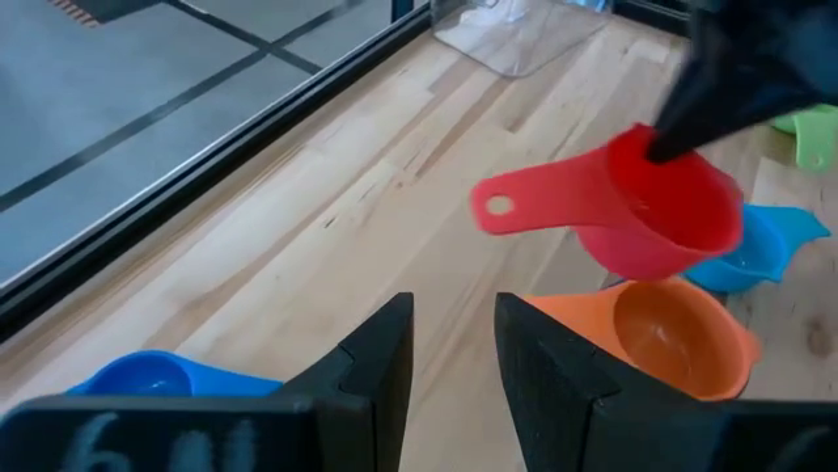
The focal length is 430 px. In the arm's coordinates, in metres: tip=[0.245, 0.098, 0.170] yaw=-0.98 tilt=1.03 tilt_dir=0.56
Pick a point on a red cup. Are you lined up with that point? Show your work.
Red cup: at (682, 220)
Spot straight below the gripper: (425, 466)
Gap right in the image ≈ 0.133 m
Gap up in the image ≈ 0.098 m
Image right, in the arm's axes = (cos(yaw), sin(yaw)) = (cos(-0.98), sin(-0.98)) = (0.557, -0.830)
Image up, in the arm's axes = (-sin(yaw), cos(yaw)) = (0.830, 0.557)
Move = gap right · image right + gap up · image up = 0.133 · (0.557, -0.830) + 0.098 · (0.830, 0.557) = (0.155, -0.056) m
Goal = tip + move = (0.245, 0.098) + (0.155, -0.056) = (0.400, 0.042) m
Length of the move = √(0.155² + (-0.056)²) = 0.165 m
Lined up (within 0.02 m)? 0.165 ≥ 0.02, so no
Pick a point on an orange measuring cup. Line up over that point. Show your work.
Orange measuring cup: at (659, 323)
Spot straight below the gripper: (425, 466)
Gap right in the image ≈ 0.157 m
Gap up in the image ≈ 0.083 m
Image right, in the arm's axes = (cos(yaw), sin(yaw)) = (cos(-0.98), sin(-0.98)) = (0.557, -0.830)
Image up, in the arm's axes = (-sin(yaw), cos(yaw)) = (0.830, 0.557)
Move = gap right · image right + gap up · image up = 0.157 · (0.557, -0.830) + 0.083 · (0.830, 0.557) = (0.156, -0.084) m
Goal = tip + move = (0.245, 0.098) + (0.156, -0.084) = (0.401, 0.014) m
Length of the move = √(0.156² + (-0.084)²) = 0.177 m
Already lined up (within 0.02 m)? 0.177 ≥ 0.02, so no
